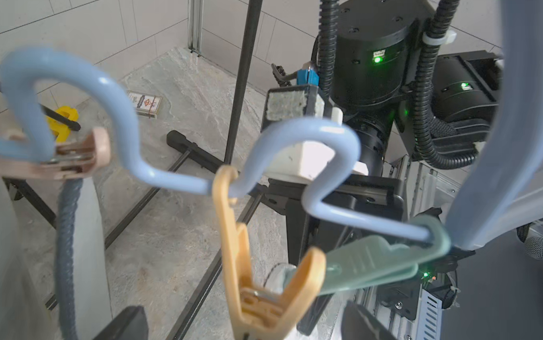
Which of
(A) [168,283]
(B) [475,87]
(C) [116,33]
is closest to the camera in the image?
(B) [475,87]

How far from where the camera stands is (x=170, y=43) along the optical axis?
79.7cm

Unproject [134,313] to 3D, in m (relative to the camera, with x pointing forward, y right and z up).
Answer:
(0.083, -0.044, -0.043)

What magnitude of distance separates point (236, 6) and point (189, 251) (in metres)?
0.653

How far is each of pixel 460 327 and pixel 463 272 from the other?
11.6cm

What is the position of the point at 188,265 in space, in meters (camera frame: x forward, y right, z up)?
(0.464, -0.148, -0.158)

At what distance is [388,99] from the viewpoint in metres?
0.226

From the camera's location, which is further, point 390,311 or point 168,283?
point 390,311

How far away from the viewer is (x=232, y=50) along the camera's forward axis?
85.3 centimetres

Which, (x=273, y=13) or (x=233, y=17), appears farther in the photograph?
(x=233, y=17)

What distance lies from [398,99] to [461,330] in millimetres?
520

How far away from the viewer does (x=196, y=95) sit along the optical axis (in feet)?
2.369

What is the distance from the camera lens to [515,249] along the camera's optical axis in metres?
0.695

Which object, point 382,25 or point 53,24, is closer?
point 382,25

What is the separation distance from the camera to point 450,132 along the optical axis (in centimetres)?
23.4

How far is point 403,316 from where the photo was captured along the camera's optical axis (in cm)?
51.9

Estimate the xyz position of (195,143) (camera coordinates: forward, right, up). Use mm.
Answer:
(601, -179, 56)

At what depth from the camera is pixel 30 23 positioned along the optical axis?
0.439 metres

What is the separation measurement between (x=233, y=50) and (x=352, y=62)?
2.424 ft

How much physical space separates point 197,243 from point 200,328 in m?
0.130

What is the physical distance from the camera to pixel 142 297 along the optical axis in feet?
1.365

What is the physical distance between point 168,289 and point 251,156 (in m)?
0.444

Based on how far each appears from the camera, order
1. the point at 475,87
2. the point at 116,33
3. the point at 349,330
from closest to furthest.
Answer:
1. the point at 349,330
2. the point at 475,87
3. the point at 116,33
